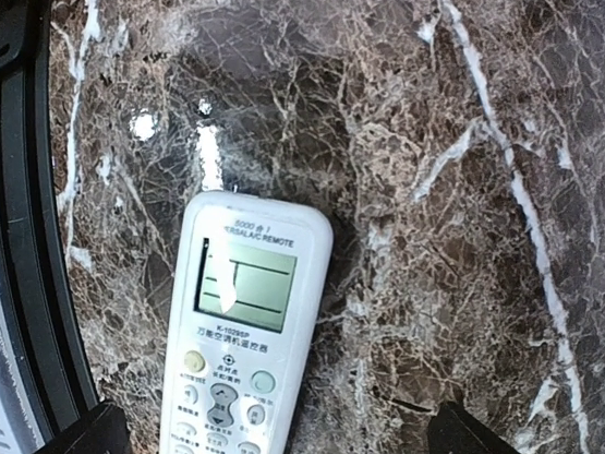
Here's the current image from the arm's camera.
> Q: distance between pixel (523, 97) and pixel (349, 353)? Answer in m. Just the number.
0.118
> What is the distance between the camera and pixel (327, 14)? Answer in m. Just the number.
0.129
> please estimate depth for pixel (510, 187)
Answer in m. Just the number.
0.123
